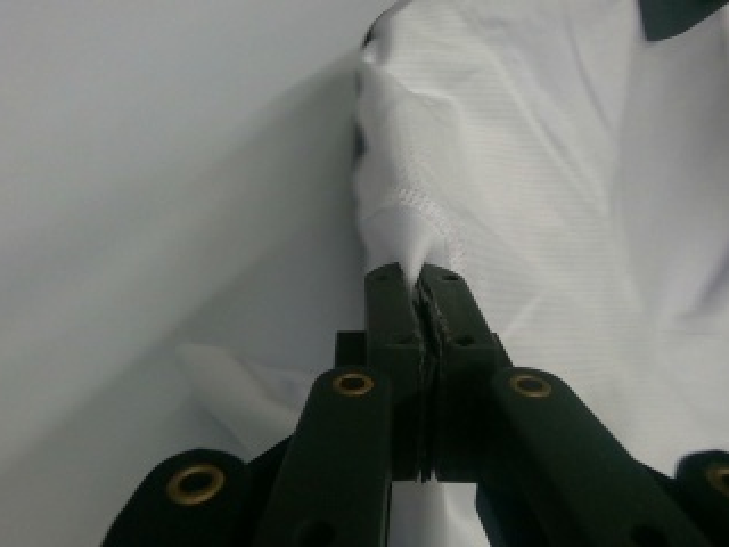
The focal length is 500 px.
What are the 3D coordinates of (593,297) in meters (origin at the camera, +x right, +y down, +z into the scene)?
(0.103, 0.011, 0.221)

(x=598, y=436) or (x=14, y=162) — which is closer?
(x=598, y=436)

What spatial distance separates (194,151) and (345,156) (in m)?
0.061

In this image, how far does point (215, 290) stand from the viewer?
0.176 meters

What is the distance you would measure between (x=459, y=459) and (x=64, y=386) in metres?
0.131

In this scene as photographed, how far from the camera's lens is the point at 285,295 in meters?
0.182

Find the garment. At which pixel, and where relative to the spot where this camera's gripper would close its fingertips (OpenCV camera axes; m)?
(613, 192), offset (0.117, -0.049, 0.136)

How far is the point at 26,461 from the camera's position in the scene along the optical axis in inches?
5.65

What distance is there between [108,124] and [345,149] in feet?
0.306

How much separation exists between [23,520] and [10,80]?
6.11 inches

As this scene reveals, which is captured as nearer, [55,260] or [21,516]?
[21,516]

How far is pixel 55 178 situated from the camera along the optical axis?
0.581ft

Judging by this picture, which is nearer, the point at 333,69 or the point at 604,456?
the point at 604,456

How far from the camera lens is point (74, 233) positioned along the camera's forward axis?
171 millimetres

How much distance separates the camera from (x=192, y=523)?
5.1 centimetres

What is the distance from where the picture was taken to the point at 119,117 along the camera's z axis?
0.192 meters

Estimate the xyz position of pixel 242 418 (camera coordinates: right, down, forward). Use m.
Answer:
(-0.039, 0.047, 0.160)

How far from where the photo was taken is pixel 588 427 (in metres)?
0.062
